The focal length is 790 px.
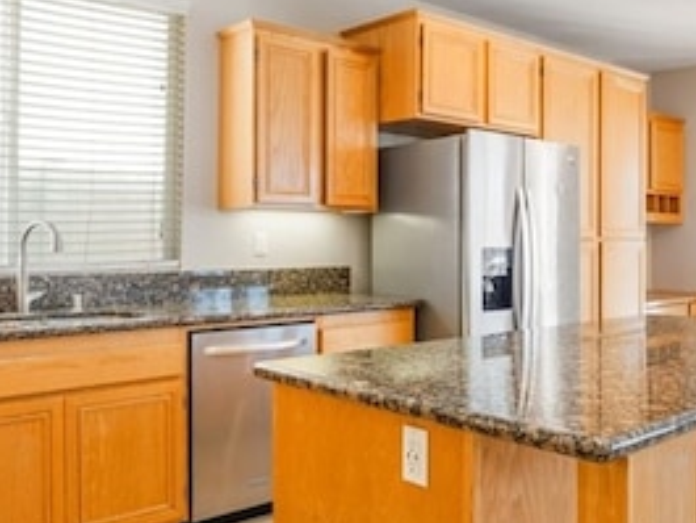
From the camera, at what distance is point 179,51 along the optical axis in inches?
151

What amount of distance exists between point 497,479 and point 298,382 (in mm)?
522

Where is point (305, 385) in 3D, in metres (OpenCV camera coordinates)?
(-0.08, 0.27, 1.72)

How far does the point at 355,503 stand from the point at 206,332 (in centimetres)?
165

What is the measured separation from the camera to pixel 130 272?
12.0 feet

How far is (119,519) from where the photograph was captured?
9.82 ft

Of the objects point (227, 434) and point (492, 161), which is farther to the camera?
point (492, 161)

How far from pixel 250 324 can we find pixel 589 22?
3.09 metres

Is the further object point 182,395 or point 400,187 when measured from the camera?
point 400,187

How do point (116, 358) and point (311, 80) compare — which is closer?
point (116, 358)

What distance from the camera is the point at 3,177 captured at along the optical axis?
3.42 meters

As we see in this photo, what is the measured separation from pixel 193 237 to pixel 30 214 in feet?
2.20

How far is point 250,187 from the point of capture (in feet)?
12.0

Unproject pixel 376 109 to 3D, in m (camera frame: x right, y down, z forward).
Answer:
(0.17, -0.75, 4.06)

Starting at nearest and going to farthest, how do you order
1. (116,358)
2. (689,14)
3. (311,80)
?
1. (116,358)
2. (311,80)
3. (689,14)

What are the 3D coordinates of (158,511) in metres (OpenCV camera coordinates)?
(-0.70, 0.95, 3.09)

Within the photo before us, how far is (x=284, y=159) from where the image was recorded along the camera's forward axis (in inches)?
147

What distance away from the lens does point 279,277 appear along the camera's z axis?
4087 mm

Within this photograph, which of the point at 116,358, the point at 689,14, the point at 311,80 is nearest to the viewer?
the point at 116,358

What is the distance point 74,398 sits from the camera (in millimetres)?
2907

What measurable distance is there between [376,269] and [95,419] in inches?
69.2

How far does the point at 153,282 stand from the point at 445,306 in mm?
1319

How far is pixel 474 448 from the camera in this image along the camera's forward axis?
4.50 ft
